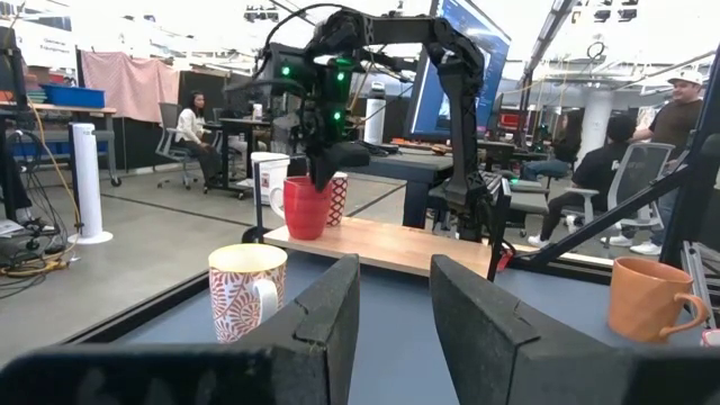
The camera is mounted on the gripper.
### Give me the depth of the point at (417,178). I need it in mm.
1185

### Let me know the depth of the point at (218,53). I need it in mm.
5296

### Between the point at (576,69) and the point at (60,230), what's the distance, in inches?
218.7

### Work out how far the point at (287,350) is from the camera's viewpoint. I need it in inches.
1.5

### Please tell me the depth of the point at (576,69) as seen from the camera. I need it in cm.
433.8

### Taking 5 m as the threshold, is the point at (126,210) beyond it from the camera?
nope

